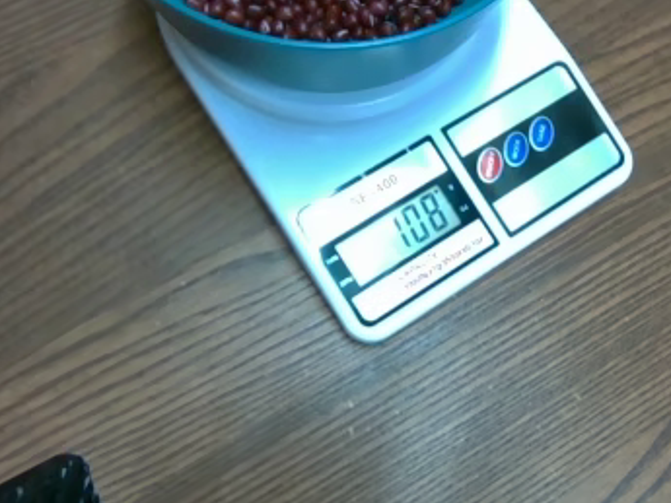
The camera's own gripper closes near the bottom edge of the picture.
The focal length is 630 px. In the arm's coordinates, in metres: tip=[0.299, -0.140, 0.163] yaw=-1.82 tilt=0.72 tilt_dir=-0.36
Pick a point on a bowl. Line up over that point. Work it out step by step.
Bowl: pixel (327, 61)
Where the gripper would land: (365, 455)
Error right in the image ≈ -0.019 m
Error up in the image ≈ 0.123 m
Image right, in the arm's axes = (cos(yaw), sin(yaw)) = (cos(-1.82), sin(-1.82)) = (-0.247, -0.969)
Image up, in the arm's axes = (-sin(yaw), cos(yaw)) = (0.969, -0.247)
Move = error right × image right + error up × image up = -0.019 × (-0.247, -0.969) + 0.123 × (0.969, -0.247) = (0.124, -0.012) m
Target = tip + move = (0.299, -0.140) + (0.124, -0.012) = (0.423, -0.152) m
Length of the move = √(0.124² + (-0.012)²) = 0.125 m
Already lined up (within 0.02 m)? 0.125 ≥ 0.02, so no
